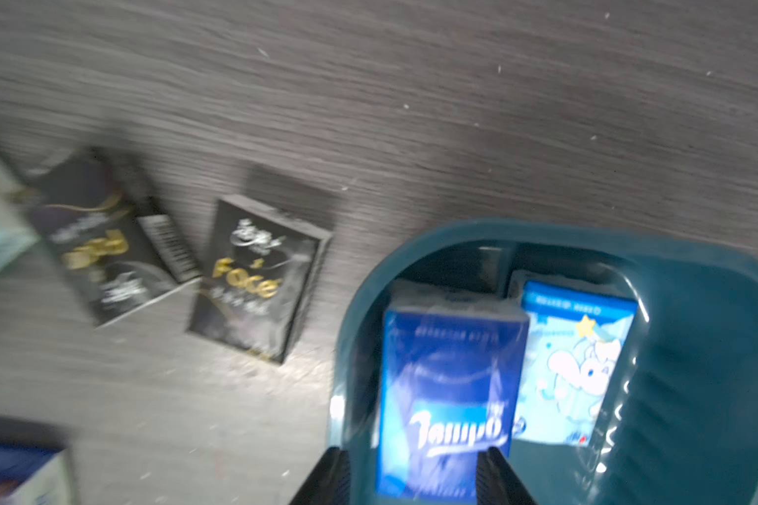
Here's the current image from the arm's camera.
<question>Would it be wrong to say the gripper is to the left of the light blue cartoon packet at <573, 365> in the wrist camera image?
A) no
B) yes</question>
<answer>A</answer>
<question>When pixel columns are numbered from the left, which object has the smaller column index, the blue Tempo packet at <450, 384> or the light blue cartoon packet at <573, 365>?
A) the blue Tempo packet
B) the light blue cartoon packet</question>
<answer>A</answer>
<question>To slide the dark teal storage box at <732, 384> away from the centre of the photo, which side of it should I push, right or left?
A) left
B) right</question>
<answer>A</answer>
